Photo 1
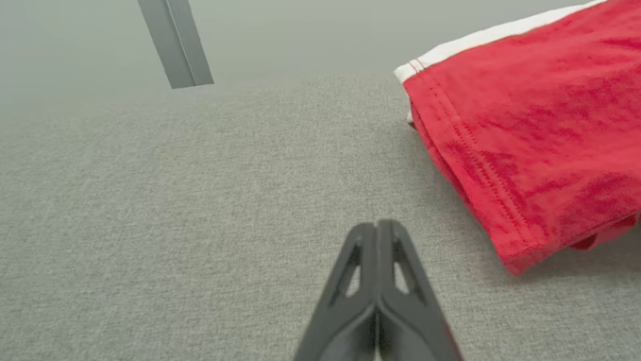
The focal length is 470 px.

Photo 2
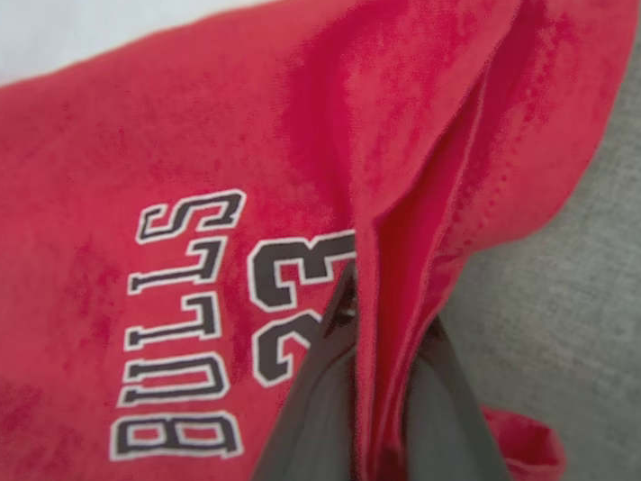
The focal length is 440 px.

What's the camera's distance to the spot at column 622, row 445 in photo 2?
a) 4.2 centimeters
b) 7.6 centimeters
b
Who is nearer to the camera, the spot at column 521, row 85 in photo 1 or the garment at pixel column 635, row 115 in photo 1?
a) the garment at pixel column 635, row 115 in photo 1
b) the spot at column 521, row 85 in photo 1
a
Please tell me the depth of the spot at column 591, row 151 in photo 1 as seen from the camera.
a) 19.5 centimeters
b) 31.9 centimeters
a
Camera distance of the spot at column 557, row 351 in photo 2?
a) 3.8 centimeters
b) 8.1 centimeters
b
